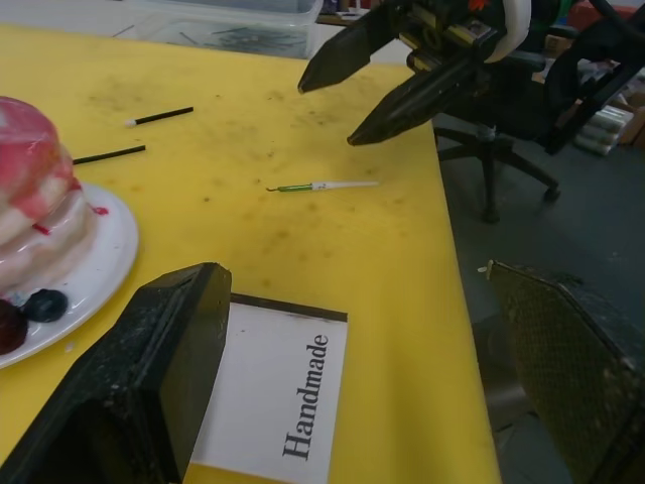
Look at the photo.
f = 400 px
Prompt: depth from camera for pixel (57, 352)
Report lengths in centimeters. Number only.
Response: 15.4

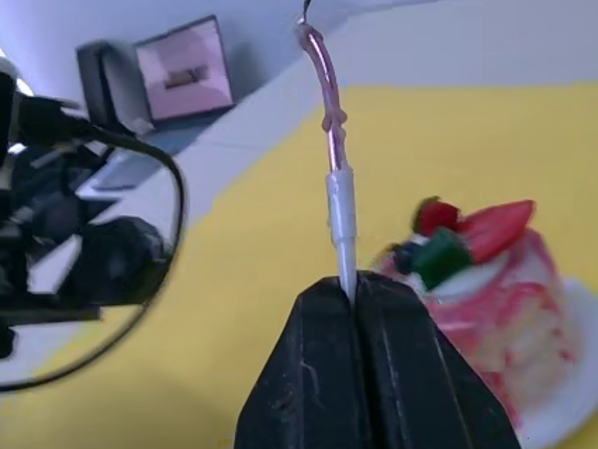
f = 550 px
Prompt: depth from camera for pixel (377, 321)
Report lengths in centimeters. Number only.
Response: 7.5

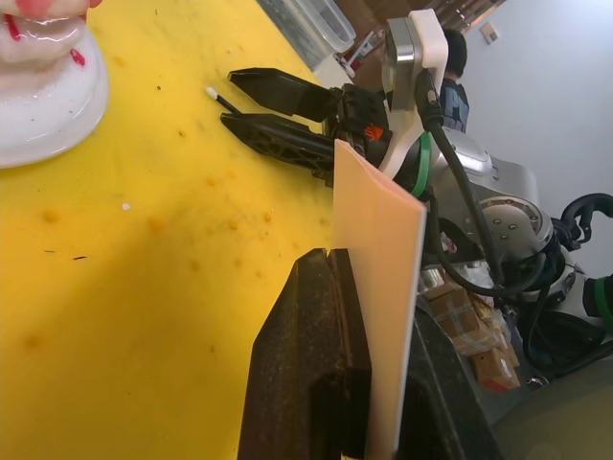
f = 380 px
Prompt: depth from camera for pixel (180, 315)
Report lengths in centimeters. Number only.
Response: 14.1

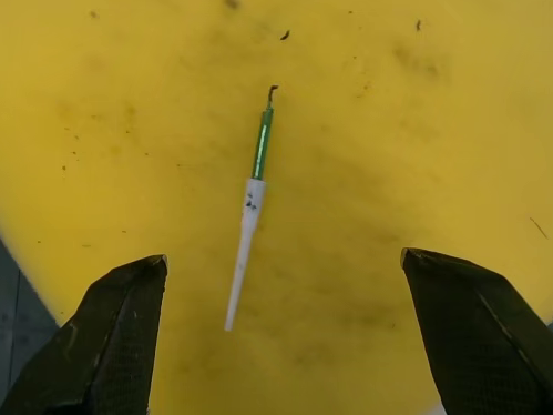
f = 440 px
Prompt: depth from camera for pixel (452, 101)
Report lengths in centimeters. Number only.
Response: 14.7

